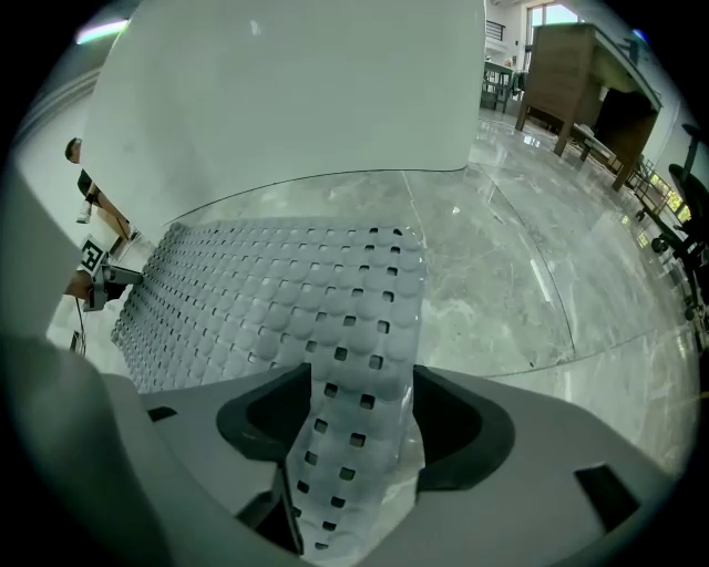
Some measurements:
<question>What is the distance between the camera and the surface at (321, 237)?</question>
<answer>8.1 inches</answer>
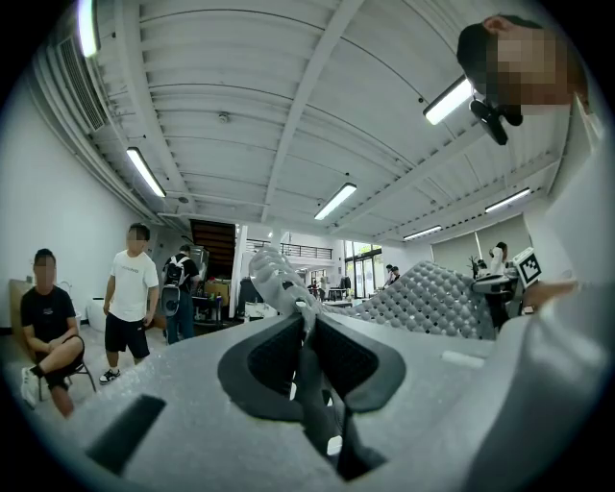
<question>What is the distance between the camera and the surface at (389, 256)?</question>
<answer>200.2 inches</answer>
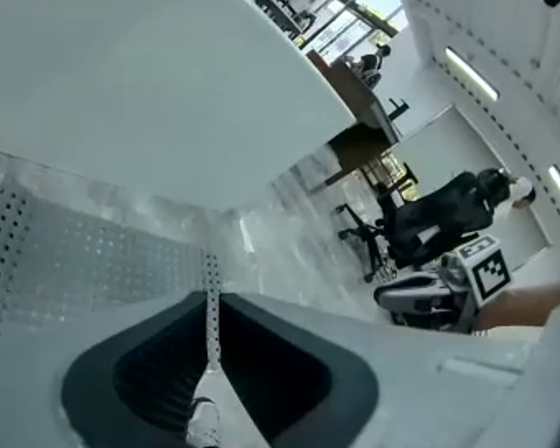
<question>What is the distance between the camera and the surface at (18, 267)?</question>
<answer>12.7 inches</answer>
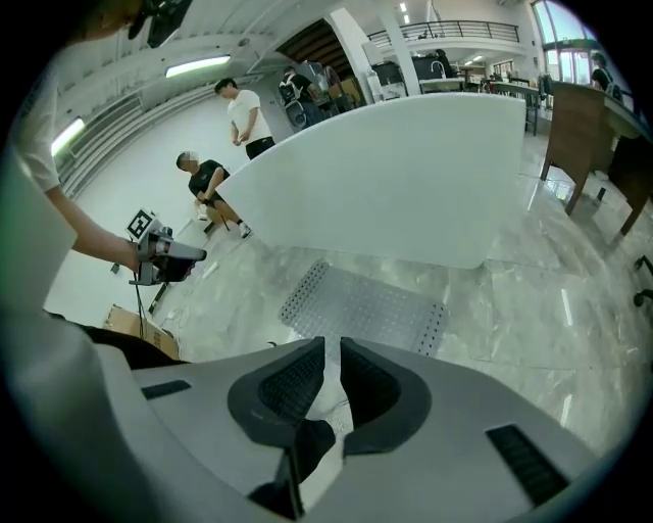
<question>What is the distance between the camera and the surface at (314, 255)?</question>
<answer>35.3 inches</answer>
